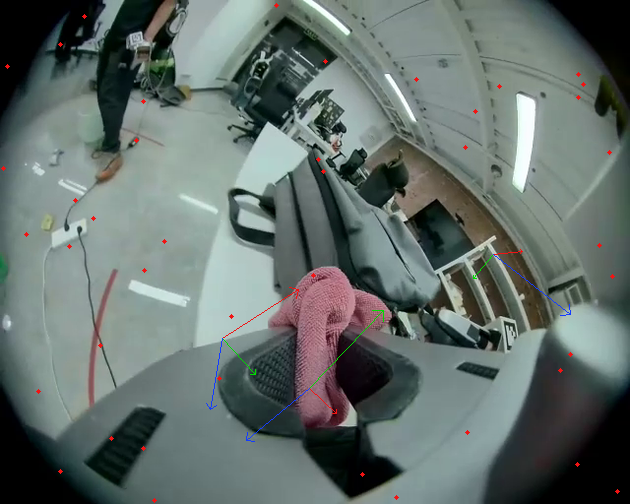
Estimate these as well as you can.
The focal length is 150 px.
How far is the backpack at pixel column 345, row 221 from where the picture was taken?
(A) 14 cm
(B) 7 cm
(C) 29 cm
(A) 14 cm
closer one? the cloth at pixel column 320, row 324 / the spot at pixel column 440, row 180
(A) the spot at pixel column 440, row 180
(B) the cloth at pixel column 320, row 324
(B) the cloth at pixel column 320, row 324
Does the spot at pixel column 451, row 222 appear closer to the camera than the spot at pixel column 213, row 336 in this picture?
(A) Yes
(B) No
(B) No
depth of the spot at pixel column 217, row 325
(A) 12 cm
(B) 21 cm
(A) 12 cm
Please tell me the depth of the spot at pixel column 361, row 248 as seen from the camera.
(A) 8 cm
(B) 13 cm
(B) 13 cm
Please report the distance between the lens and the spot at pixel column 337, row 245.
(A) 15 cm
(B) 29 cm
(A) 15 cm
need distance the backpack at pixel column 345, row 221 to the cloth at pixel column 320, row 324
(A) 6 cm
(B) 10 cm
(B) 10 cm
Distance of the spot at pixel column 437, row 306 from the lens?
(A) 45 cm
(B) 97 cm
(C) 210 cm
(C) 210 cm
